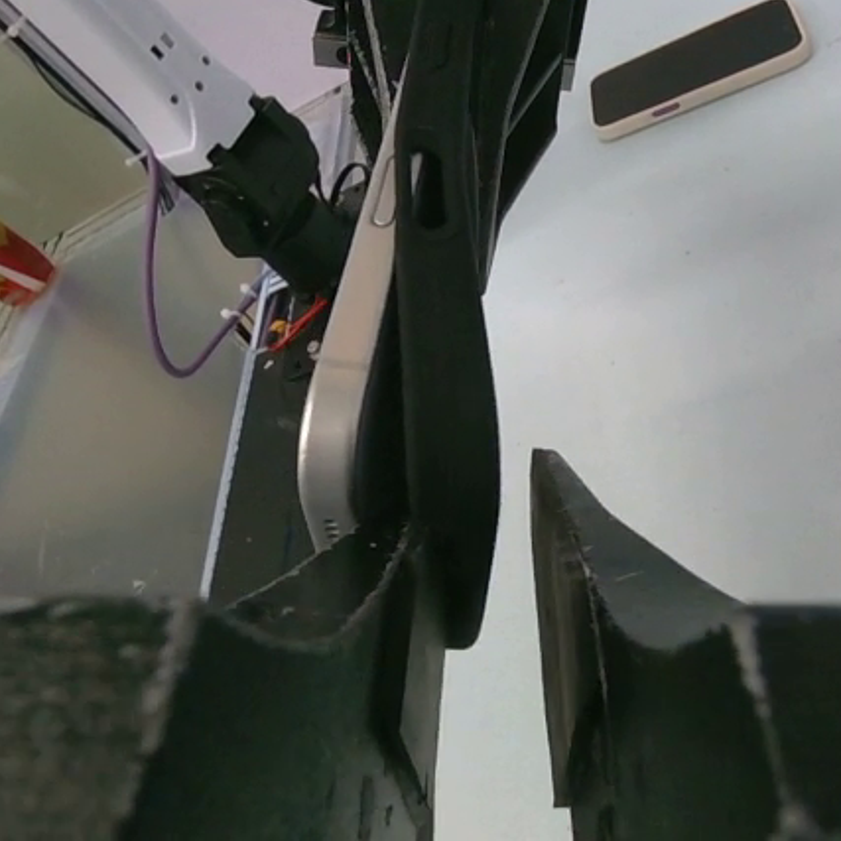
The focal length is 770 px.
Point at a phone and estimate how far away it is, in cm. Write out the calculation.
Position in the image: (749, 48)
Edge pixels: (594, 110), (802, 25)
Size in pixels = sqrt((802 - 594)^2 + (110 - 25)^2) = 225 px
Real size: about 14.7 cm
Depth = focal length * real size / size in pixels = 770 * 14.7 / 225 = 50.3 cm
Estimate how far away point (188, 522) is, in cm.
53.2
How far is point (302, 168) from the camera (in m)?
0.542
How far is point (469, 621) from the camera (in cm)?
11.6
